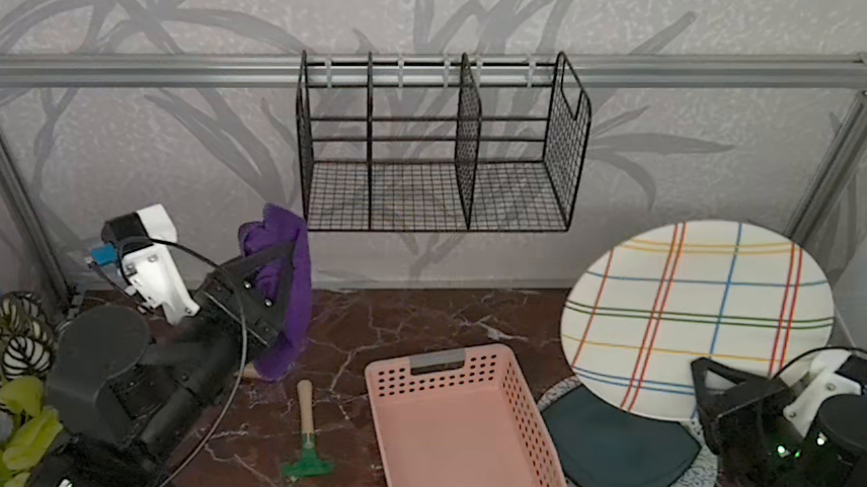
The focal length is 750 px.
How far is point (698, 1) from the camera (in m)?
0.919
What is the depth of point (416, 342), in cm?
116.0
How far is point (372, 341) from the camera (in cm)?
116.8
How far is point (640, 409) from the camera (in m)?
0.708
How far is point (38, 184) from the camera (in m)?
1.104
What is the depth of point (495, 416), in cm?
106.8
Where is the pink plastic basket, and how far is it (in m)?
(469, 450), 1.022 m
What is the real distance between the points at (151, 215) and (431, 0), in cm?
53.8
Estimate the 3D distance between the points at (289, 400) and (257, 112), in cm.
40.6
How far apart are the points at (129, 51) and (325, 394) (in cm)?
52.9
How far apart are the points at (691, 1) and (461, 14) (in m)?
0.283
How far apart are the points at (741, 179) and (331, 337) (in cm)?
67.0
